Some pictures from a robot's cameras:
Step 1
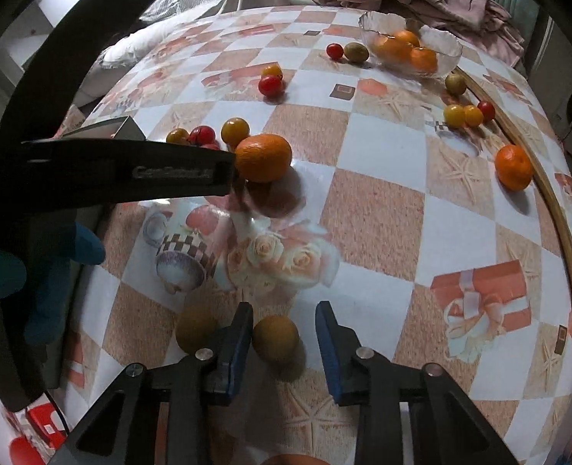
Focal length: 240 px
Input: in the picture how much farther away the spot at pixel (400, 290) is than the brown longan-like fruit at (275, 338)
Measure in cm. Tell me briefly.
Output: Approximately 2.0 centimetres.
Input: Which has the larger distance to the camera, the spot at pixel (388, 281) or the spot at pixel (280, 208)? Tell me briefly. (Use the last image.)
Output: That would be the spot at pixel (280, 208).
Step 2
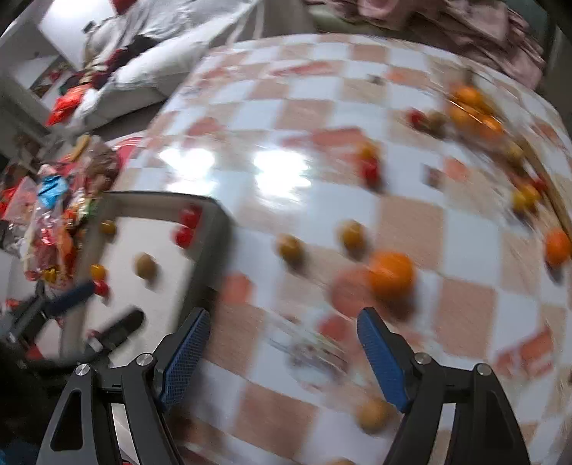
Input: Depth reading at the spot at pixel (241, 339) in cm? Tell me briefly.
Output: 18.3 centimetres or so.
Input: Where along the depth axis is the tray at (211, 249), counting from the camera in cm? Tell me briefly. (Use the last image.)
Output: Estimated at 20.5 centimetres.
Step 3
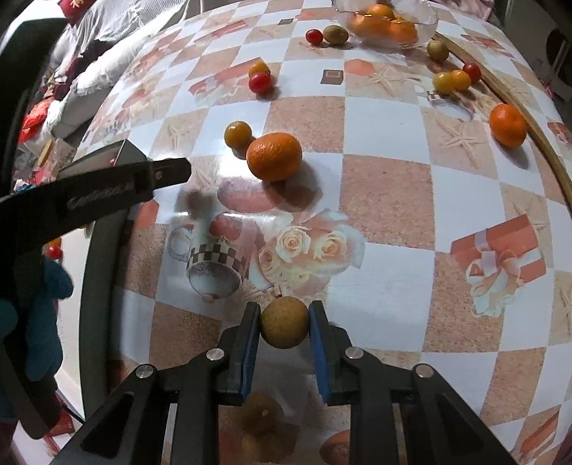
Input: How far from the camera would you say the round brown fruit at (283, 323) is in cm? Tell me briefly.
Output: It's about 10.1 centimetres away.
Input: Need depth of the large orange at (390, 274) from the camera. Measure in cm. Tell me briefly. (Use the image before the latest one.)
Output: Roughly 14.6 centimetres from the viewpoint.
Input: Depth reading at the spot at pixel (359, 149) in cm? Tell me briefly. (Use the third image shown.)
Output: I'd estimate 15.9 centimetres.
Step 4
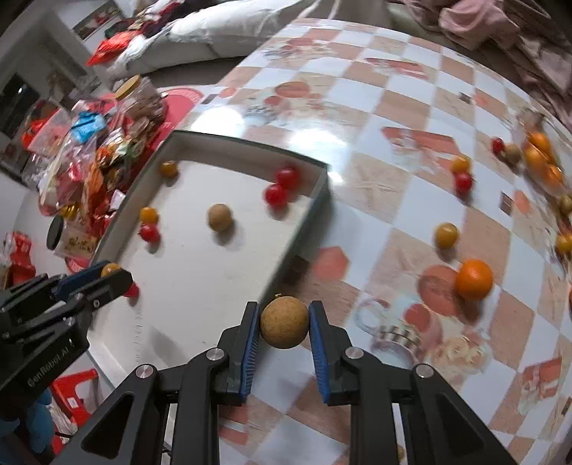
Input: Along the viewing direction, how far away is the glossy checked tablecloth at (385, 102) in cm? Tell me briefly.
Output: Its depth is about 24.7 centimetres.
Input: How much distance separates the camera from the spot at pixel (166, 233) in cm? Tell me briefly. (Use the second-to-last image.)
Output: Somewhere near 17.8 centimetres.
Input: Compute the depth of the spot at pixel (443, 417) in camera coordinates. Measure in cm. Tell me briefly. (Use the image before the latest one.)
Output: 4.2 centimetres, roughly.
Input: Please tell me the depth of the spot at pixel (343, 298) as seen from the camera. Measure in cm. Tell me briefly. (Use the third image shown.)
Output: The depth is 13.5 centimetres.
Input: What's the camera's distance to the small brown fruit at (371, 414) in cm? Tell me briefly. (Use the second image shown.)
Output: I'd estimate 12.3 centimetres.
